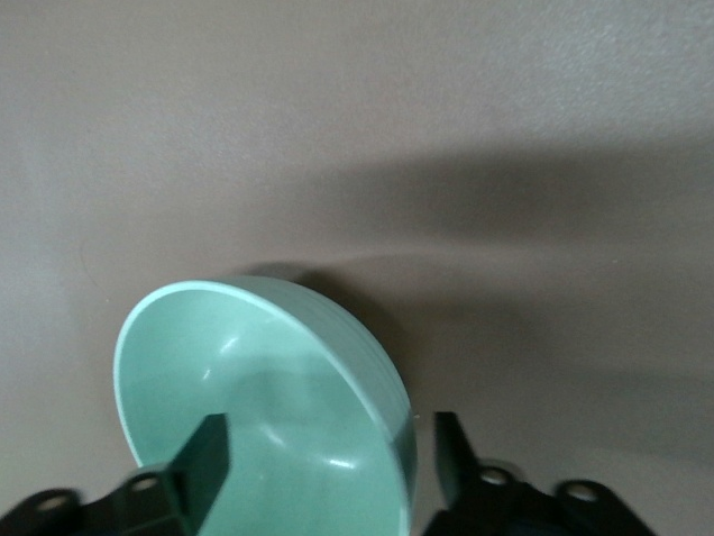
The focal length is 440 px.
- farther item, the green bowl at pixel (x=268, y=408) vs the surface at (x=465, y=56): green bowl at pixel (x=268, y=408)
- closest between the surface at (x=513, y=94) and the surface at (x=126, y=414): surface at (x=513, y=94)
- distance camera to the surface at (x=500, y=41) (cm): 13.5
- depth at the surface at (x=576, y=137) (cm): 13.2
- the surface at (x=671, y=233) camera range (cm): 12.8
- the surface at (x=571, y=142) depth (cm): 13.3
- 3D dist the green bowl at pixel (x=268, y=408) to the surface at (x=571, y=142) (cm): 17.6
